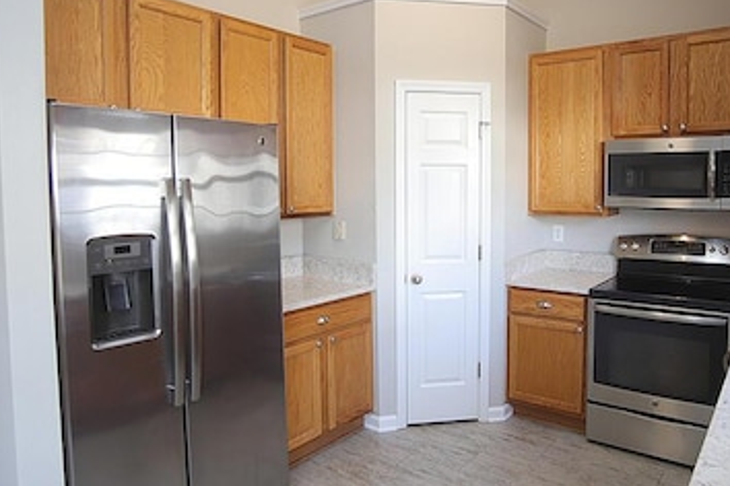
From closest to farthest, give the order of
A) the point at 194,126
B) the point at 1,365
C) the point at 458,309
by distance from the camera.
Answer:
the point at 1,365, the point at 194,126, the point at 458,309

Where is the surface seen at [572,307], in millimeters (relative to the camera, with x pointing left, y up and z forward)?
(-1243, -382, 3051)

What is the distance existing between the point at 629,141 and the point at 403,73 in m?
1.40

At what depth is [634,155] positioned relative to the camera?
294 centimetres

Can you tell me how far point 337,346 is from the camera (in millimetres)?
3090

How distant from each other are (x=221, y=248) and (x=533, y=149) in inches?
84.4

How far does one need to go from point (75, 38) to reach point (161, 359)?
4.27 ft

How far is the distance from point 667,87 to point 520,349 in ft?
5.88

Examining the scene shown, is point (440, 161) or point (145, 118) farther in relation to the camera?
point (440, 161)

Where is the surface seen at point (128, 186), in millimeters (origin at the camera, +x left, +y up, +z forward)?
(801, 203, 1958)

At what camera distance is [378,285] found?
3254 mm

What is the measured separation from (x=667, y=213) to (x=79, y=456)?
325 centimetres

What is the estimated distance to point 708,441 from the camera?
116 cm

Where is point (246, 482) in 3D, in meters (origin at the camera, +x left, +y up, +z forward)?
(0.48, -1.02, 2.41)

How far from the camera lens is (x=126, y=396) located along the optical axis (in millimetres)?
2001

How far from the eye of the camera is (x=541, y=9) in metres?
3.54

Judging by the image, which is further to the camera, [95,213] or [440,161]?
[440,161]

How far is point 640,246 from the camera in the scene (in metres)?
3.20

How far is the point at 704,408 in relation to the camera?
2.57 m

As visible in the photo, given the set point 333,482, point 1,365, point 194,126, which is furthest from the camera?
point 333,482

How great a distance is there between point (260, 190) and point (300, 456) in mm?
1498

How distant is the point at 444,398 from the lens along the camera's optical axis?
3324 mm

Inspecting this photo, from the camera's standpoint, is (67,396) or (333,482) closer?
(67,396)
